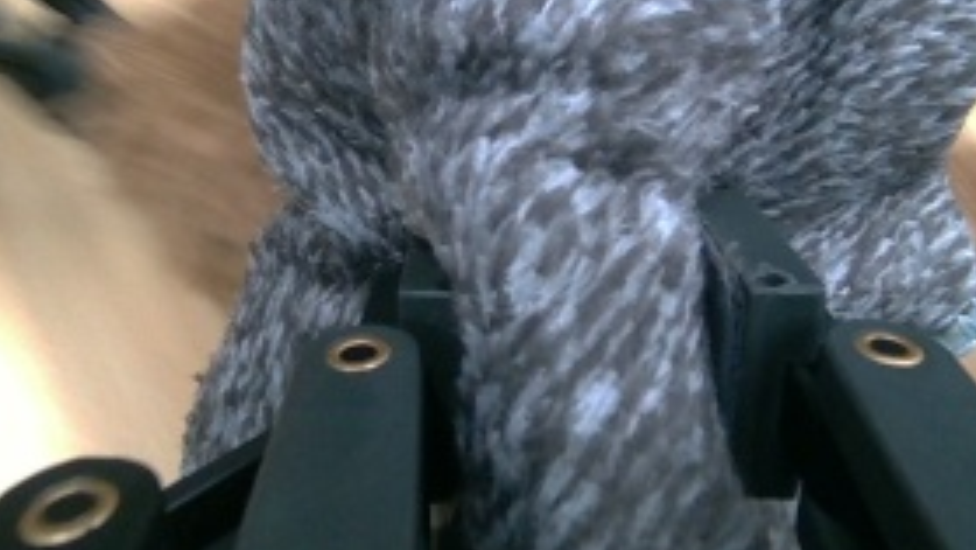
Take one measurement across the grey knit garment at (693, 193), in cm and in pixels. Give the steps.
True size ≈ 10.6 cm
Opposite edges: (255, 131), (969, 233)
Size in the image = √((969 − 255)² + (233 − 131)²) = 721 px
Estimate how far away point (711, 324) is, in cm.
7.9
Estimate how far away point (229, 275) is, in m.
0.228
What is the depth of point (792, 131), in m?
0.097
